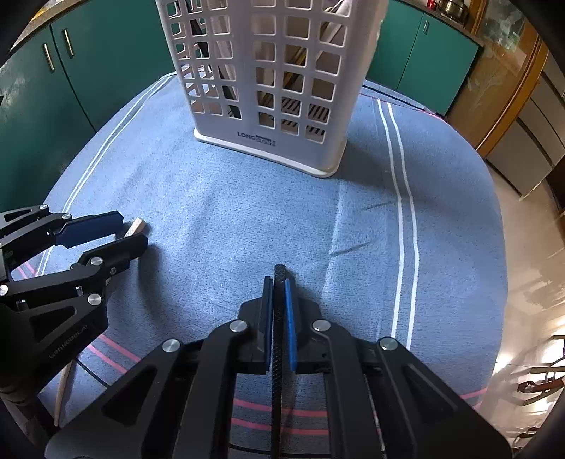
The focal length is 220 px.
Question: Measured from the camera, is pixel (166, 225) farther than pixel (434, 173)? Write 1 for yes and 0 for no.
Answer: 0

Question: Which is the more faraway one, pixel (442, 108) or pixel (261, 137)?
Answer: Pixel (442, 108).

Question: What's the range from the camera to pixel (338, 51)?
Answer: Around 3.0 in.

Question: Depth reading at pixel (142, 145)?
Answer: Around 7.1 in.

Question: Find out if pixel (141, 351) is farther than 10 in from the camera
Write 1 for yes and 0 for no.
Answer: 0

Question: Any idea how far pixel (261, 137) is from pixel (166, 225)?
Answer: Around 3.8 in.

